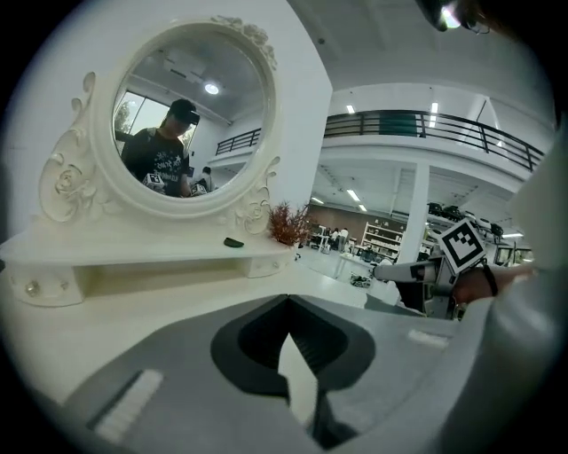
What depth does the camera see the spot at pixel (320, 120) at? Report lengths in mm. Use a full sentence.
In this image, the depth of the spot at pixel (320, 120) is roughly 716 mm.
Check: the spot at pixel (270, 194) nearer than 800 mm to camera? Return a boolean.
true
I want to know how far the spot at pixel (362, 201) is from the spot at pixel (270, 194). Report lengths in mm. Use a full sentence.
Taking depth into account, the spot at pixel (362, 201) and the spot at pixel (270, 194) are 4711 mm apart.
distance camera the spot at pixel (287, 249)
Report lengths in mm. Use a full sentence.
The depth of the spot at pixel (287, 249) is 458 mm.
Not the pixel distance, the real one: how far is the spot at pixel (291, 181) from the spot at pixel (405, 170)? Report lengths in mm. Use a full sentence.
The vector from the spot at pixel (291, 181) to the spot at pixel (405, 170) has a length of 3080 mm.
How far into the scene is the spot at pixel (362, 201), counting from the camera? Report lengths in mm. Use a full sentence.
The picture puts the spot at pixel (362, 201) at a depth of 4266 mm.
